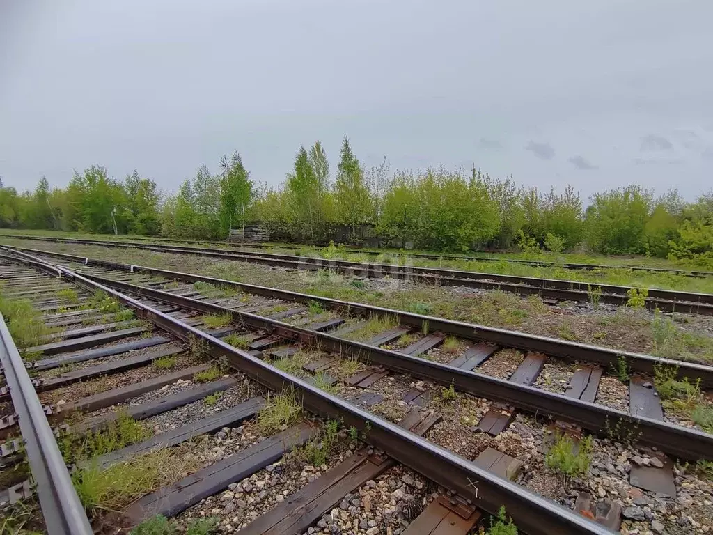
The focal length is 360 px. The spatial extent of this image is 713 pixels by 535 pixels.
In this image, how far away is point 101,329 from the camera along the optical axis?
524 centimetres

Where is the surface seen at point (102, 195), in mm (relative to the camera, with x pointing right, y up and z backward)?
(-32404, 9176, -45438)

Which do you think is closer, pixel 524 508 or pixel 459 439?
pixel 524 508

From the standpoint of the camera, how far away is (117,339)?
492 centimetres

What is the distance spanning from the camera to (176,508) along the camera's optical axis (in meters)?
2.02

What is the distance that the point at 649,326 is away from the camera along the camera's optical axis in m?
5.21

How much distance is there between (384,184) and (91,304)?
17630mm

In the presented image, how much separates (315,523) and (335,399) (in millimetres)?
932

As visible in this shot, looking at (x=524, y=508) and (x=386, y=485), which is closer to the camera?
(x=524, y=508)

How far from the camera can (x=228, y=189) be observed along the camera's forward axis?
28.0 meters

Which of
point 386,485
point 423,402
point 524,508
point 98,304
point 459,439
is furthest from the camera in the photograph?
point 98,304

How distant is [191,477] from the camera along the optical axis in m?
2.25

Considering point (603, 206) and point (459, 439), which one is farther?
point (603, 206)

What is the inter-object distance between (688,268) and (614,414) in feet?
45.1

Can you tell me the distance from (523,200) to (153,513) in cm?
2137

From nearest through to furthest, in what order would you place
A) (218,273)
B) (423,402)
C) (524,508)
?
1. (524,508)
2. (423,402)
3. (218,273)

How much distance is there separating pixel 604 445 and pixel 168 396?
361cm

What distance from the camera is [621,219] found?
18344mm

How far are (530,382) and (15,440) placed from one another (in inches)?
166

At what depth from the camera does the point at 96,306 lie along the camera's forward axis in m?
6.58

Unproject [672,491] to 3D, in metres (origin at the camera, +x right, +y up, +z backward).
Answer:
(1.89, -1.34, -2.13)

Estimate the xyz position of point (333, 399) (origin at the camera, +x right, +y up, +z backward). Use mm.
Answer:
(-178, -1036, -2801)

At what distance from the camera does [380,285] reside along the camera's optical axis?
8.47 metres
